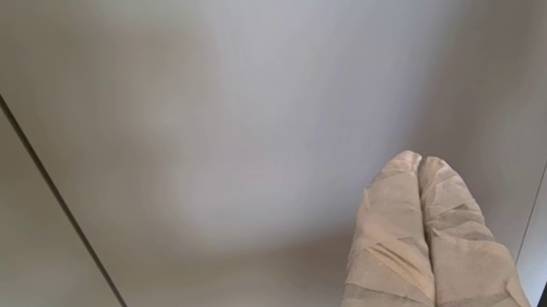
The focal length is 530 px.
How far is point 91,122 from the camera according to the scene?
408mm

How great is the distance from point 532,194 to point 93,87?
46.1cm

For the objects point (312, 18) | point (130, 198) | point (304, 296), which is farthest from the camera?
point (304, 296)

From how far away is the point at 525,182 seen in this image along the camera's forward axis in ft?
1.821

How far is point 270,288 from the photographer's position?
1.880 ft

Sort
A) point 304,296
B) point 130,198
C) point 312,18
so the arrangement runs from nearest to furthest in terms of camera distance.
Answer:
point 312,18
point 130,198
point 304,296

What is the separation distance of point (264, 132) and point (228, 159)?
0.038 meters

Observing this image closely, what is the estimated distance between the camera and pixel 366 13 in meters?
0.393

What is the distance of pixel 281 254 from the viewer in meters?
0.541

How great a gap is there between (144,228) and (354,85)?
218 millimetres

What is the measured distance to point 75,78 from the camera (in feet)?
1.267

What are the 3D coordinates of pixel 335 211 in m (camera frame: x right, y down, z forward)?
(0.060, 0.056, 0.518)

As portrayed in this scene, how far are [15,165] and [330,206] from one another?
0.844 ft

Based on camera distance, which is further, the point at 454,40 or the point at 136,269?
the point at 136,269

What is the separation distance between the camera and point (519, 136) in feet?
1.659

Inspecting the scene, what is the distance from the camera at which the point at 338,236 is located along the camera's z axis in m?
0.542

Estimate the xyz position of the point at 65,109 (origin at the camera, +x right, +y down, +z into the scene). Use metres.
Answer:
(-0.140, -0.028, 0.399)

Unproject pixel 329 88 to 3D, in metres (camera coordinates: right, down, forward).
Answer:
(0.045, -0.051, 0.427)

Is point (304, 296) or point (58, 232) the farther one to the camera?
point (304, 296)

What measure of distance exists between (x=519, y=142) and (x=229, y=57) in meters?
0.306

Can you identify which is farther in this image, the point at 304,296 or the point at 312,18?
the point at 304,296

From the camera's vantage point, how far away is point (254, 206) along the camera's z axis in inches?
19.29

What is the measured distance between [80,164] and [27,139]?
3.8cm
